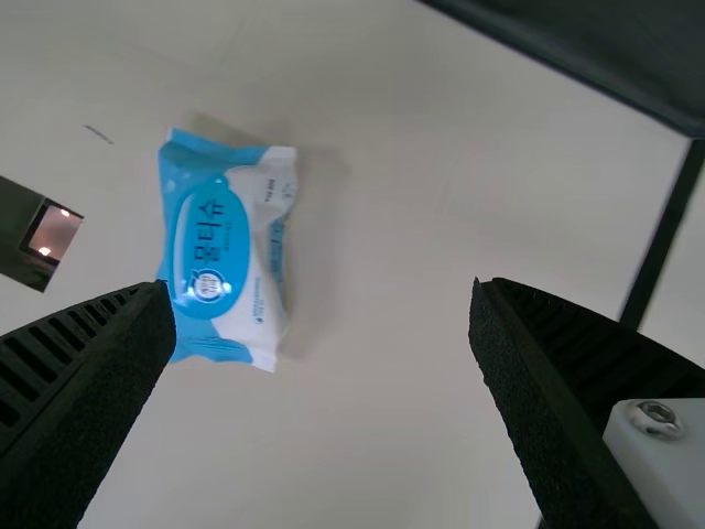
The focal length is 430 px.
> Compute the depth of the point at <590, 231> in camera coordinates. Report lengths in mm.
325
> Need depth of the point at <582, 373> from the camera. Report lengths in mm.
77
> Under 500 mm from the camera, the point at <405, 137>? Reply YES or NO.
YES
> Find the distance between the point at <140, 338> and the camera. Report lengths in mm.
96
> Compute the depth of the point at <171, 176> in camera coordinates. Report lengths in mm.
254
